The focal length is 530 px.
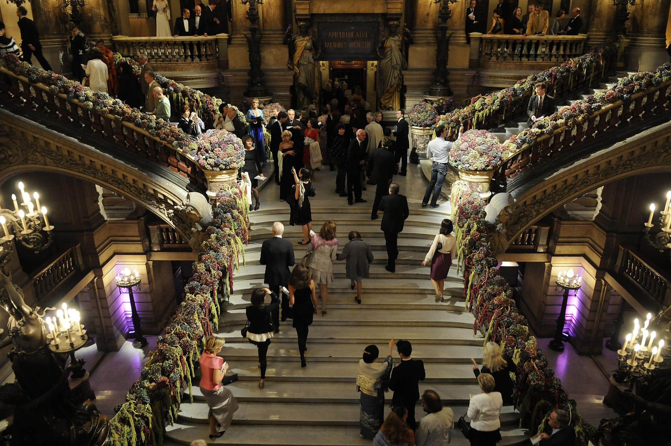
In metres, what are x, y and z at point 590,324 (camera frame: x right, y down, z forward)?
(6.62, 2.64, 13.72)

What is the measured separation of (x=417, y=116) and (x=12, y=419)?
10.6 metres

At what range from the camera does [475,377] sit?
7.80m

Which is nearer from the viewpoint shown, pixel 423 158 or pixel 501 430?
pixel 501 430

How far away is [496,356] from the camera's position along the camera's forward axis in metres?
6.33

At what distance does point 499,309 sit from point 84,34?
40.3 ft

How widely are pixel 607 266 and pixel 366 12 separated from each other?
9600mm

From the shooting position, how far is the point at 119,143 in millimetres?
10477

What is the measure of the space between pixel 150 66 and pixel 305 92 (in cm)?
577

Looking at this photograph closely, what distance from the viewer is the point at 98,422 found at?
5918mm

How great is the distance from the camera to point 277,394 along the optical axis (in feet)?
24.8

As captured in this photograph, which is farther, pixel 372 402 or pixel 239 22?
pixel 239 22

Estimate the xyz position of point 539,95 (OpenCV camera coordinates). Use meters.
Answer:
(4.50, -2.82, 11.70)

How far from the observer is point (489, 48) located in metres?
15.5

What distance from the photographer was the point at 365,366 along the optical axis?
625cm

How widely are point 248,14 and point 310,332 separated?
986 centimetres

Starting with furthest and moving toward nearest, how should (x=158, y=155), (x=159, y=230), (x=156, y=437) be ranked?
(x=159, y=230) → (x=158, y=155) → (x=156, y=437)

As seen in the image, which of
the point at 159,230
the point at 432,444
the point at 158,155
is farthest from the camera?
the point at 159,230

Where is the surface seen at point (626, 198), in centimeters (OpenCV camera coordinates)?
(694, -57, 1262)

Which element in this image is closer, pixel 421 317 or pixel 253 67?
pixel 421 317

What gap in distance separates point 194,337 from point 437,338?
375 cm

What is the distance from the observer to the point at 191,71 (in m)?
15.5

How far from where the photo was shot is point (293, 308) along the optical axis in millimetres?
7324
